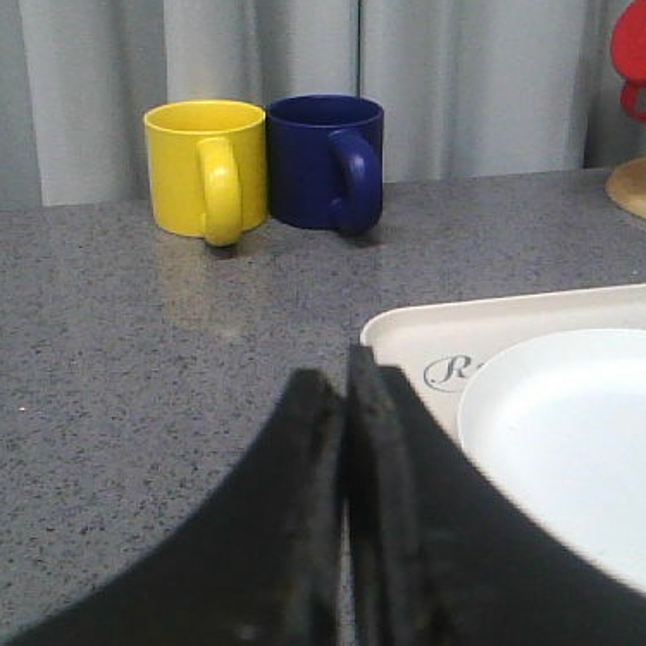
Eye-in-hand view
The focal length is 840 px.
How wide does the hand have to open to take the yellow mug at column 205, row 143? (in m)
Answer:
0.083m.
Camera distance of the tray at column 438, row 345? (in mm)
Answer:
475mm.
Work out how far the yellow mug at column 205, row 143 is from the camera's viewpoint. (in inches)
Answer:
22.8in.
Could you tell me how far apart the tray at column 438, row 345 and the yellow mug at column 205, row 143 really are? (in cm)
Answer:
21.9cm.
